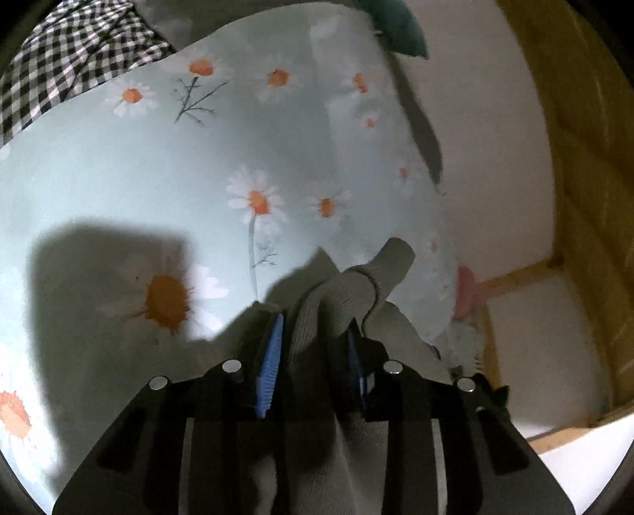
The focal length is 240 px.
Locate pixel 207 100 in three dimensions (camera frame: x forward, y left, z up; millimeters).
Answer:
(122, 70, 108)

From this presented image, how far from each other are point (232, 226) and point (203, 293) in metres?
0.04

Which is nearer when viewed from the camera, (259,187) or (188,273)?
(188,273)

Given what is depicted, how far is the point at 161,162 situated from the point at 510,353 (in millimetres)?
1701

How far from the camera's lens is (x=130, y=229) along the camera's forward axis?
85mm

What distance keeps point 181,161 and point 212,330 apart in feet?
0.30

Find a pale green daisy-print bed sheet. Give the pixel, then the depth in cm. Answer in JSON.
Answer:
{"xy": [158, 166], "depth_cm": 9.7}

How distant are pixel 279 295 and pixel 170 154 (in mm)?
109

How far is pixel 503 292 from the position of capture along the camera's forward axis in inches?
50.70

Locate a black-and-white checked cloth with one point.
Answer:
[75,59]

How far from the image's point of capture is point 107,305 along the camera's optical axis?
73mm

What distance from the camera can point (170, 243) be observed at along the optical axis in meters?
0.10

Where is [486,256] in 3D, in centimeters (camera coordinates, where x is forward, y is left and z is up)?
(125.9, -111.7, 4.0)

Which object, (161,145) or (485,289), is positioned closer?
(161,145)

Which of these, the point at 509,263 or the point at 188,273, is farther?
the point at 509,263

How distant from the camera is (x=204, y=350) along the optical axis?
103 millimetres

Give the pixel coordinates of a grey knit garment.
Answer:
[356, 288]

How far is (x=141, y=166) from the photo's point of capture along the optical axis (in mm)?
89

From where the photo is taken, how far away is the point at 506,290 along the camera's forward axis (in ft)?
4.20

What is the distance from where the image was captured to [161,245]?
0.10 meters
